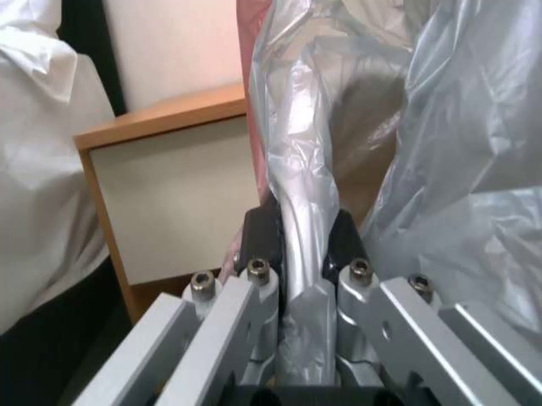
**Question:** What's the as-the-crow-flies distance from the spot at pixel (29, 226) to the spot at pixel (420, 308), in millimetres? A rough figure will do. Format: JSON
**Answer:** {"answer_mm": 409}

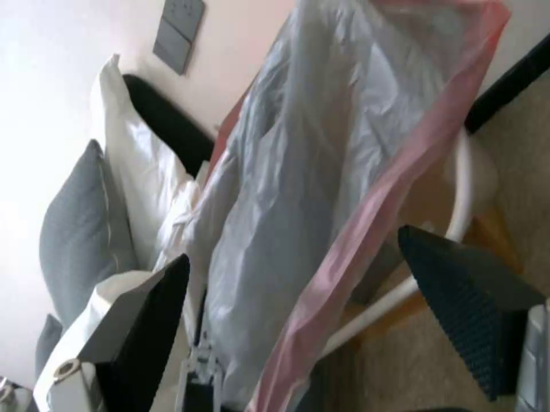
**Question:** What's the as-the-crow-flies distance from the spot at pixel (83, 282) to the spot at pixel (65, 151), in millimetres? A rough figure will do. Format: JSON
**Answer:** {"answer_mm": 626}

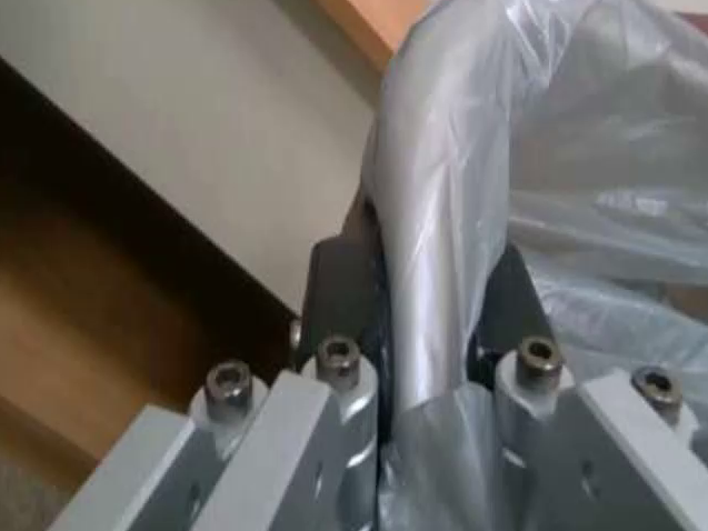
**Question:** What's the as-the-crow-flies distance from the spot at pixel (169, 358) to the spot at pixel (92, 0), in millimetres? A rough figure will do. Format: JSON
**Answer:** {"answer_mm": 340}

